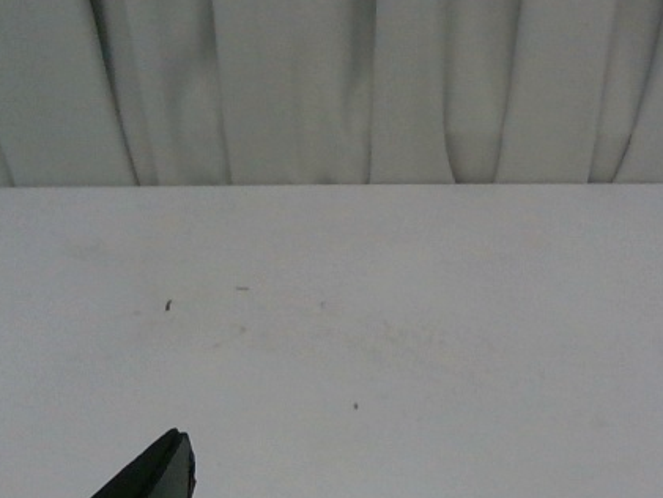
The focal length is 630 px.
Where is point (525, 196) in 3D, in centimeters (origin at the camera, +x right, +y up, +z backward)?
(20.9, 5.7, -67.0)

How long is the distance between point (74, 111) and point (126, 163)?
69 mm

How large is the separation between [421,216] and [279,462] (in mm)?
334

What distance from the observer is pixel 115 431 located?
407 mm

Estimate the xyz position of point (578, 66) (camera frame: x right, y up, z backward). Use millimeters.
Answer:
(230, 169, -582)

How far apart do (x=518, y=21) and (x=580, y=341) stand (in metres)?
0.304

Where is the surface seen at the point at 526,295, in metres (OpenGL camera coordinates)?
(0.164, -0.039, -0.518)

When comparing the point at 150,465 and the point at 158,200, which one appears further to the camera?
the point at 158,200

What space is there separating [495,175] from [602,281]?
173mm

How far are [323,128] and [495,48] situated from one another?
0.177 metres

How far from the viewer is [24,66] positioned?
1.958 feet

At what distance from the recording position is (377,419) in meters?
0.403

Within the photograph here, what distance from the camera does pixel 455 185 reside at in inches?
26.81

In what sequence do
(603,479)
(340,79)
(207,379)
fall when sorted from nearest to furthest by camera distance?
1. (603,479)
2. (207,379)
3. (340,79)

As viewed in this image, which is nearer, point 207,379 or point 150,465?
point 150,465

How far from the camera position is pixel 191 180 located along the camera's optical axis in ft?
2.199

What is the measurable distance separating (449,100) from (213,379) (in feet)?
1.148

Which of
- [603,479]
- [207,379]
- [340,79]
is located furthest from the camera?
[340,79]

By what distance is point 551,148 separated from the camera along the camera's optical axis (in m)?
0.633

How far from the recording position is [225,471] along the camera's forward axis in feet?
1.235

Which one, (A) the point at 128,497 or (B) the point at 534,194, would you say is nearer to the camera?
(A) the point at 128,497

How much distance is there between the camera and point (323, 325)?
1.621 ft

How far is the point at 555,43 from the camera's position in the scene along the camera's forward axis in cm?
57.5
